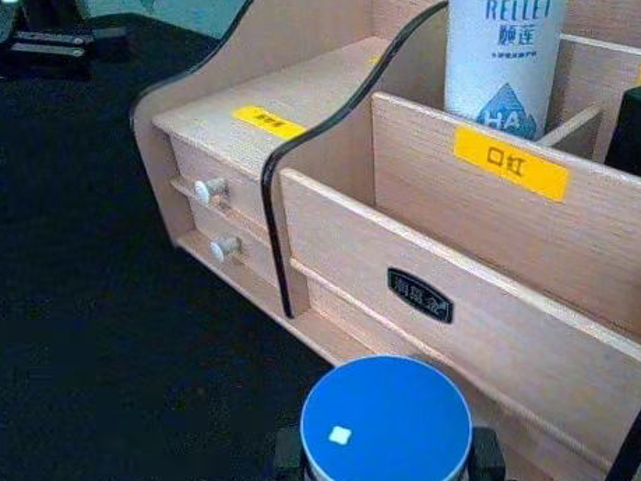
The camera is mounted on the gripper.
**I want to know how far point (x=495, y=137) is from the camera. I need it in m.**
Depth: 0.209 meters.

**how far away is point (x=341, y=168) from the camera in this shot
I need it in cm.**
Its depth is about 25.8 centimeters.

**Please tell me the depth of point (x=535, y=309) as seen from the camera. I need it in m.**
Estimated at 0.156 meters.

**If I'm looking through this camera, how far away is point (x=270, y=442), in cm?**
Roughly 22.9 centimeters from the viewpoint.

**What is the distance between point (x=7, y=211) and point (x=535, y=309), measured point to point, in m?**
My estimate is 0.377 meters.

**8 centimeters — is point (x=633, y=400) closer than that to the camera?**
No

